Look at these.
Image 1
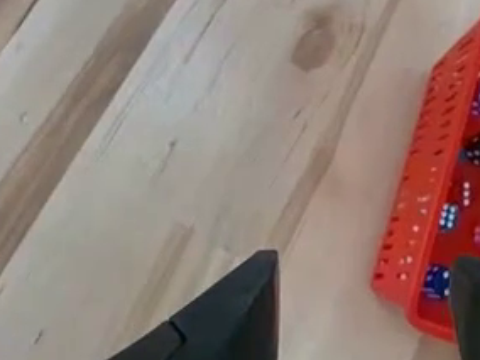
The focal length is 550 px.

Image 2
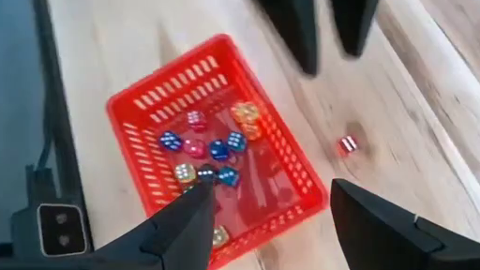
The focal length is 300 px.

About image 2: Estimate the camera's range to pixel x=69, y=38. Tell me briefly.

I'd say 0.352 meters.

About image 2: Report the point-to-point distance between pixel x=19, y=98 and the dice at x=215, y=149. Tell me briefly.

Roughly 0.242 meters in a straight line.

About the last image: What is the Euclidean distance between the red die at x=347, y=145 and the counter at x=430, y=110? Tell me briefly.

Just about 0.079 meters.

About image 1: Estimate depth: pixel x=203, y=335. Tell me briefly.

The depth is 0.073 meters.

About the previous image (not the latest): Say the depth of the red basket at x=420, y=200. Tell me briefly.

Depth: 0.230 meters.

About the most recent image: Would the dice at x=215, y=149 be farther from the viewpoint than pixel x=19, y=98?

no

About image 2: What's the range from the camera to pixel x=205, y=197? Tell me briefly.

0.089 meters from the camera.

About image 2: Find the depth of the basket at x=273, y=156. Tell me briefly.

Approximately 0.260 meters.

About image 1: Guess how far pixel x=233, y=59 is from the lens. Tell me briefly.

I'd say 0.255 meters.

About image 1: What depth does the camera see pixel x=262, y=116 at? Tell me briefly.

Maybe 0.256 meters.

